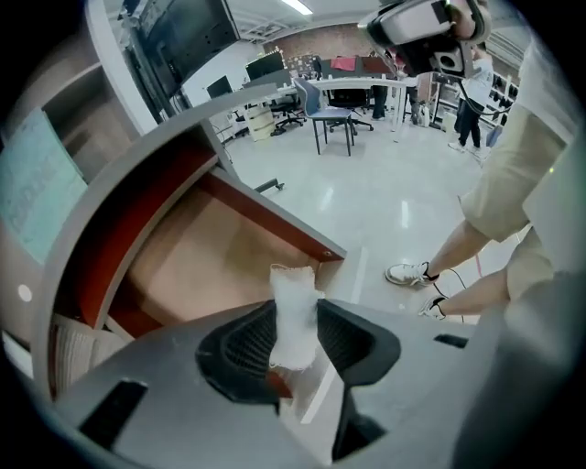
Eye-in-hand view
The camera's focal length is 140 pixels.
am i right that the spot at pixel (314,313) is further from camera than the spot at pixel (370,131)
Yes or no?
no
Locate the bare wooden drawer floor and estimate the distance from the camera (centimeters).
(197,261), 15.0 centimeters
